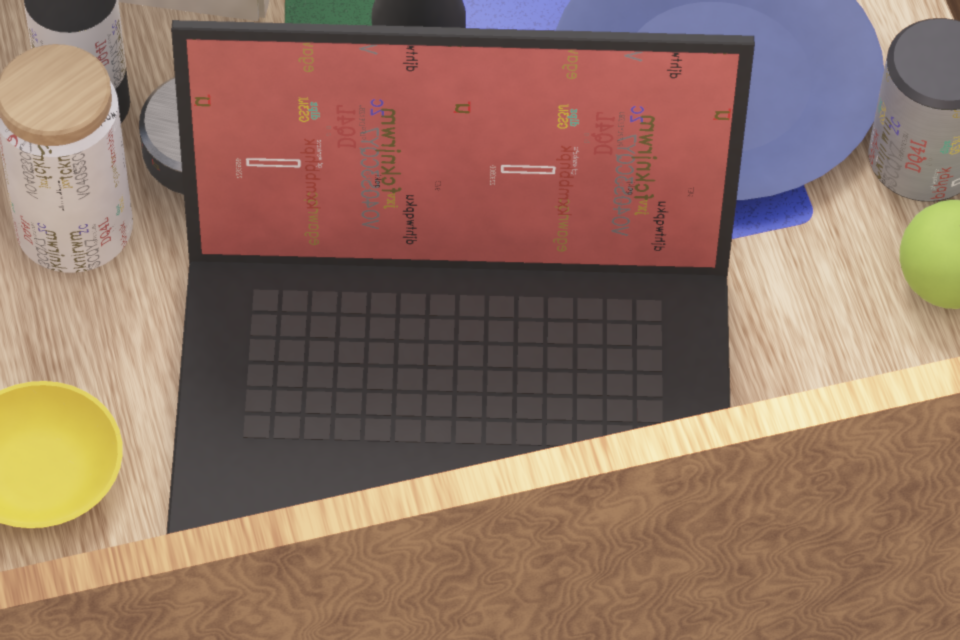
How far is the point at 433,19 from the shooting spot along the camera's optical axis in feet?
6.699

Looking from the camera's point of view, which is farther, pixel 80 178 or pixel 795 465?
pixel 80 178

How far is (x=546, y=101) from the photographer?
1.994 metres

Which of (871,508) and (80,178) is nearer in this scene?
(871,508)

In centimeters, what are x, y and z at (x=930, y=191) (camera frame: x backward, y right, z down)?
(-215.2, 29.7, -8.5)

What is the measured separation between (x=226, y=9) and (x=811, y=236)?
43.1 cm

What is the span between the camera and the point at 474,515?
1.602 metres

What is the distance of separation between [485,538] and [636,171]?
1.551 ft

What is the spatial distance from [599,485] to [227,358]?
518mm

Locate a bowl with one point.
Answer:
(54, 453)

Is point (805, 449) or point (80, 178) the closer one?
point (805, 449)

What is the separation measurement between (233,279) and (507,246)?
17.9cm

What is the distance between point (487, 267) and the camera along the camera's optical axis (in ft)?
6.941

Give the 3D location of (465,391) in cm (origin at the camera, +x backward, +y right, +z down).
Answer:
(-206.5, -0.9, 4.5)

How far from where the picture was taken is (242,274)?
2.112 m

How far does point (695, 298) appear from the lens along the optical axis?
6.913 feet

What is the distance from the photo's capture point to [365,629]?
65.80 inches

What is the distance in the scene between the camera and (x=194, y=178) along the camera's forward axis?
205.5 centimetres
